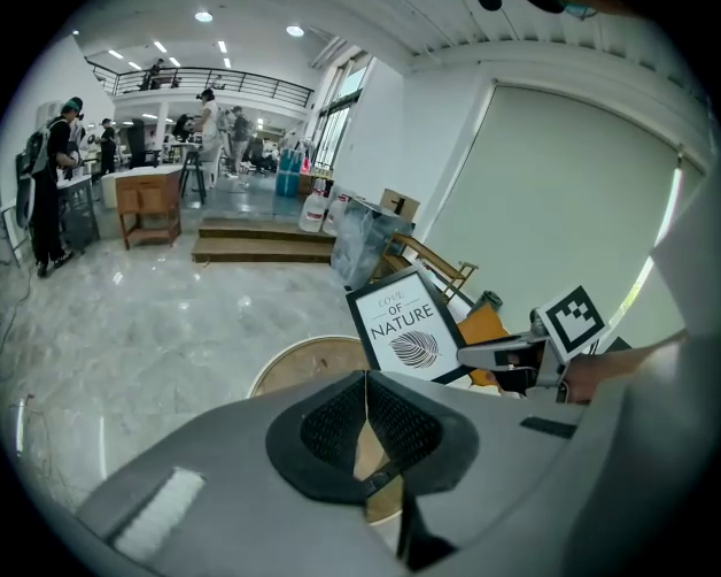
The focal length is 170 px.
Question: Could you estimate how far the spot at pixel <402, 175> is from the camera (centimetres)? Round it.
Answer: Somewhere near 169 cm.

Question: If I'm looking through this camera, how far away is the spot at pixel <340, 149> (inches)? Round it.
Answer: I'd estimate 108 in.

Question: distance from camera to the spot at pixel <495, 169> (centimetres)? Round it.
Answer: I'd estimate 109 cm.

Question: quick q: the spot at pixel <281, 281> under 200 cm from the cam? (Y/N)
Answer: Y

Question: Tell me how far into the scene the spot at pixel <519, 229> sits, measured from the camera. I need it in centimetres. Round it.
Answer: 104 cm, roughly.

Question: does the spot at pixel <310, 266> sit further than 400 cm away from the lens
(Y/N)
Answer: N

